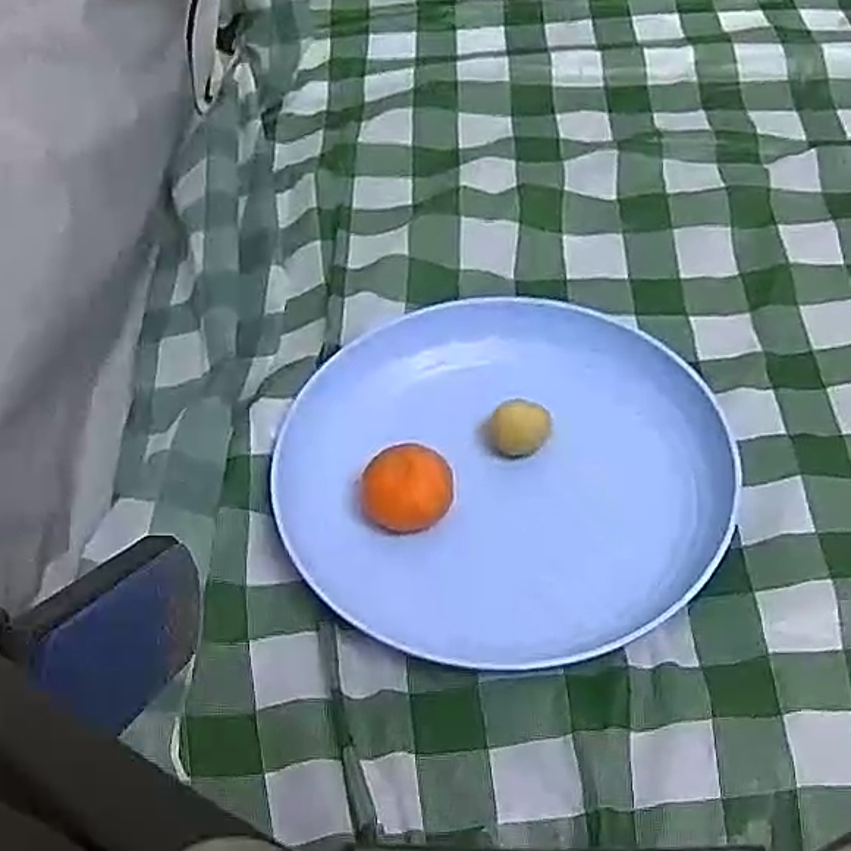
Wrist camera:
From the image, the width of the blue plate is estimated at 19.3 cm.
The distance between the lens and the small yellow-green fruit located at x=520, y=429 is 46.6 cm.
